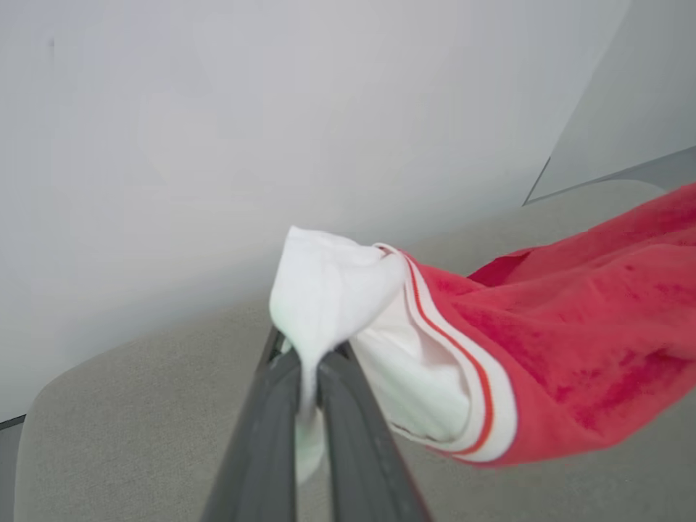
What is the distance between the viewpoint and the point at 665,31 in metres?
0.521

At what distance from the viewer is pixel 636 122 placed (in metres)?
0.684

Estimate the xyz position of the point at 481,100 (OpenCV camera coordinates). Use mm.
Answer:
(185, -224, 509)

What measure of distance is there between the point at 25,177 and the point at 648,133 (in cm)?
103.9

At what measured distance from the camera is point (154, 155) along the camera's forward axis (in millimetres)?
400

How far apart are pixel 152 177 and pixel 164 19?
185 mm

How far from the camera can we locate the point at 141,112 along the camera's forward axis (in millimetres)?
358

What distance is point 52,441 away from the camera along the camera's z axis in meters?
0.389

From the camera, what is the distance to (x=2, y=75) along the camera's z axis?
283 millimetres

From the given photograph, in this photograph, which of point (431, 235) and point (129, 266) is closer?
point (129, 266)

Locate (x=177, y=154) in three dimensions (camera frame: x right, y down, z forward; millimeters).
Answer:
(-207, -130, 409)

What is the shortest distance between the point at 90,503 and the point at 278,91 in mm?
504

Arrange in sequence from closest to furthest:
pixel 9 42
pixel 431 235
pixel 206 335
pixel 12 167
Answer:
pixel 9 42, pixel 12 167, pixel 206 335, pixel 431 235

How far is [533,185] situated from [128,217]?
0.707m

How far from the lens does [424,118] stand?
0.500m

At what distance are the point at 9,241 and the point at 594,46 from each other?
83.4cm

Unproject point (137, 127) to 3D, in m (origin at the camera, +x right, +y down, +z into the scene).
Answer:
(-0.235, -0.149, 0.368)

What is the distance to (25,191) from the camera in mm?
372

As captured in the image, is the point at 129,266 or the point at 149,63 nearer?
the point at 149,63

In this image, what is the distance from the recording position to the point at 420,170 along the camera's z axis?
576 mm

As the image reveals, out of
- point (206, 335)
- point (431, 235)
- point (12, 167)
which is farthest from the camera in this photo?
point (431, 235)

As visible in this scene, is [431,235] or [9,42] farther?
[431,235]

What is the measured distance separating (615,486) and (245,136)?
1.863 feet
